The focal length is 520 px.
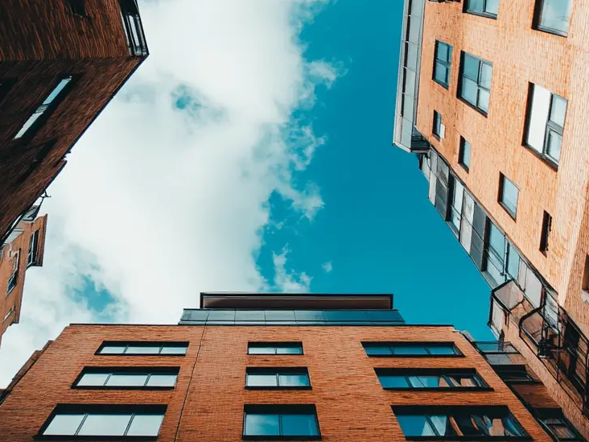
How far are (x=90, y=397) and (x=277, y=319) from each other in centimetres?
1139

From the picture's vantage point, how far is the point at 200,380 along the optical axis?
64.7 ft

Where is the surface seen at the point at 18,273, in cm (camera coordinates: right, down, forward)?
(-1974, 372, 3649)

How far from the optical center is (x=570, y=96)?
43.2 ft

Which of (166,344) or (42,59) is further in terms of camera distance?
(166,344)

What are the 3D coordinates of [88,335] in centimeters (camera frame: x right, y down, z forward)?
(-920, 508, 2298)

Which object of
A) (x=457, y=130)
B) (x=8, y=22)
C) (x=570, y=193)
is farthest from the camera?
(x=457, y=130)

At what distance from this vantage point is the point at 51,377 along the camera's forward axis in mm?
19541

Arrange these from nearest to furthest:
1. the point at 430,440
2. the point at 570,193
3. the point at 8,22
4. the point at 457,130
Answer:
the point at 8,22 → the point at 570,193 → the point at 430,440 → the point at 457,130

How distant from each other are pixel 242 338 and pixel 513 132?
1407 centimetres

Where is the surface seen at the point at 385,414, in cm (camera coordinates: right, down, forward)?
(303, 647, 1784)

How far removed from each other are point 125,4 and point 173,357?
13.8m

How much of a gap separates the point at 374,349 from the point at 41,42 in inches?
737

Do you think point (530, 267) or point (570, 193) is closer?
point (570, 193)

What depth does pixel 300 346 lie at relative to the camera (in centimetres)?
2320

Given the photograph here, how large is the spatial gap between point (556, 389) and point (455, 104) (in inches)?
489

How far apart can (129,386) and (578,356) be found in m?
15.3

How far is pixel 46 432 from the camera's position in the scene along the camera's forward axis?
53.6 feet

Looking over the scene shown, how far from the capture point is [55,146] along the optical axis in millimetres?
15737

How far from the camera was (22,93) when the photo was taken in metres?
10.4

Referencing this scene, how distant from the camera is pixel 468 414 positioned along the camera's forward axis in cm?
1909

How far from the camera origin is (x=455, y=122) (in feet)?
67.3

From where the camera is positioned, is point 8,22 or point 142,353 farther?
point 142,353
